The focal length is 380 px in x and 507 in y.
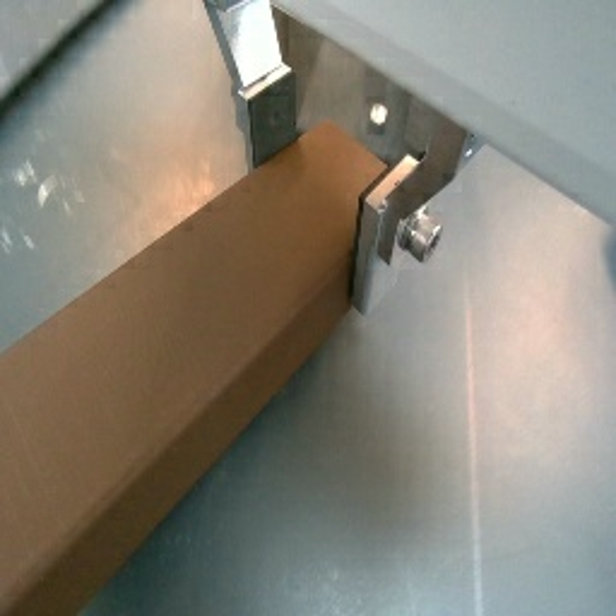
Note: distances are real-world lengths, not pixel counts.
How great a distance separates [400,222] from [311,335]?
0.141 ft

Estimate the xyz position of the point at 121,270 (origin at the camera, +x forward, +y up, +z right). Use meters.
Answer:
(0.124, 0.009, -0.059)

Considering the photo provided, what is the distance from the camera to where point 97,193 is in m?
0.184

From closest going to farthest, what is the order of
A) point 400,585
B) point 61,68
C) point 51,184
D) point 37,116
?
1. point 400,585
2. point 51,184
3. point 37,116
4. point 61,68

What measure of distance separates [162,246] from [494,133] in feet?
0.344

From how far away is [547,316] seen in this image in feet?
0.593

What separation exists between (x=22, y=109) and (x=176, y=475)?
7.62 inches

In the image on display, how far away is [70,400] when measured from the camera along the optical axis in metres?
0.101

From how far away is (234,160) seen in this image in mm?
207

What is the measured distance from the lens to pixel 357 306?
0.474ft

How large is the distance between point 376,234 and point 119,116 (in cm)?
17.1

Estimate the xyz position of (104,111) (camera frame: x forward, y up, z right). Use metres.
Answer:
(0.213, 0.084, -0.112)

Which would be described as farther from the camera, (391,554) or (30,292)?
(30,292)

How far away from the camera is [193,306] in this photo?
118 mm

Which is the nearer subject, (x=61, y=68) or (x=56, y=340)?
(x=56, y=340)

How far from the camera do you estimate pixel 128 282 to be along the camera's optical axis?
4.78 inches

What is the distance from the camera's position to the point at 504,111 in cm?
6.1

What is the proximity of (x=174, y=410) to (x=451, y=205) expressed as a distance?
0.173 m

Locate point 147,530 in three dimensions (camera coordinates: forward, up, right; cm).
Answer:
(10.7, -4.8, -4.4)

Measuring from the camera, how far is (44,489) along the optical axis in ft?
0.294

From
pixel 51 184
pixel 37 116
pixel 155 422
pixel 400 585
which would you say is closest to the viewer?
pixel 155 422

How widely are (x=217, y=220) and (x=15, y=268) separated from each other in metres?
0.094

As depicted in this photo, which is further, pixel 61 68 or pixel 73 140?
pixel 61 68
